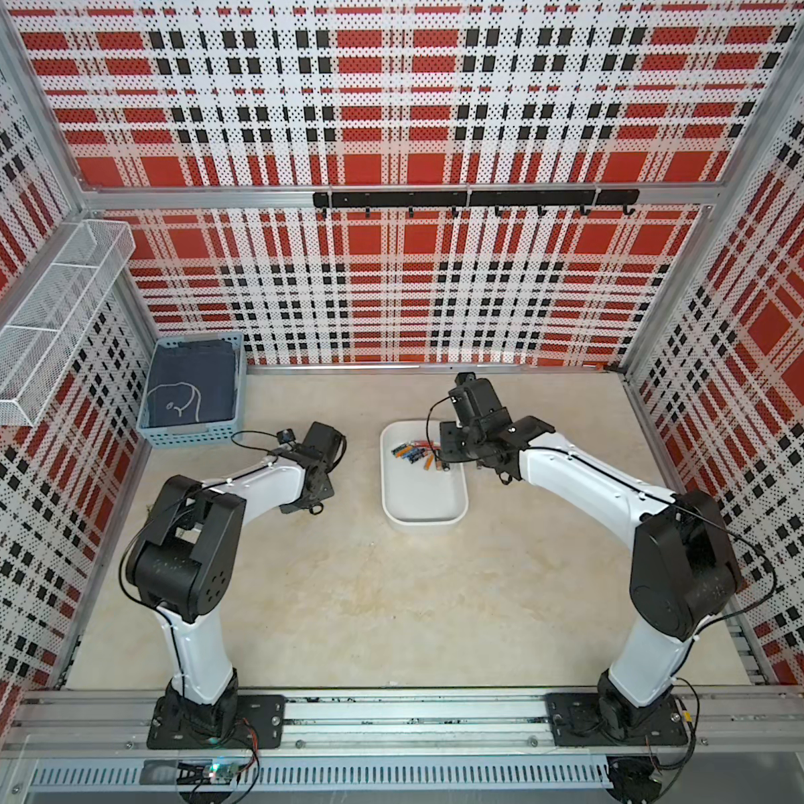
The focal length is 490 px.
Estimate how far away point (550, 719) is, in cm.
74.7
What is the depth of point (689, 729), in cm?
73.0
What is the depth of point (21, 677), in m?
0.771
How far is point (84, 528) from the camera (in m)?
0.937
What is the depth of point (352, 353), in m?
1.275
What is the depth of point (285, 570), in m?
0.906
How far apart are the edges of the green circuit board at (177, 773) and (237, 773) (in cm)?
11.3
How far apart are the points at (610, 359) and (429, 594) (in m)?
0.779
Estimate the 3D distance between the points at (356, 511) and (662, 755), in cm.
61.6
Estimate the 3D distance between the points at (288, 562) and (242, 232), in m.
0.657
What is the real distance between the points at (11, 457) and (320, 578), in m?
0.537
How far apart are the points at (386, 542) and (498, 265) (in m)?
0.635
